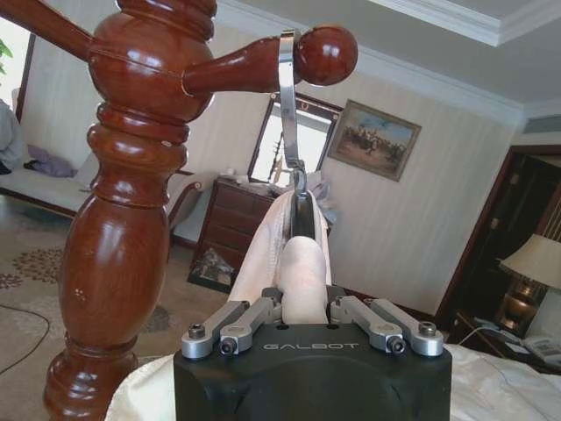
Quick one: the reddish wooden post @ (131, 218) or the point at (185, 210), which is farther out from the camera? -> the point at (185, 210)
Which one is farther, camera-wise: the point at (494, 354) or the point at (375, 65)? -> the point at (375, 65)
Estimate how far from the lens the point at (34, 182) is. I need it in meters. -> 2.87 metres
Please report the distance between the lens and the point at (227, 268). I need it in meters. -> 3.11 metres
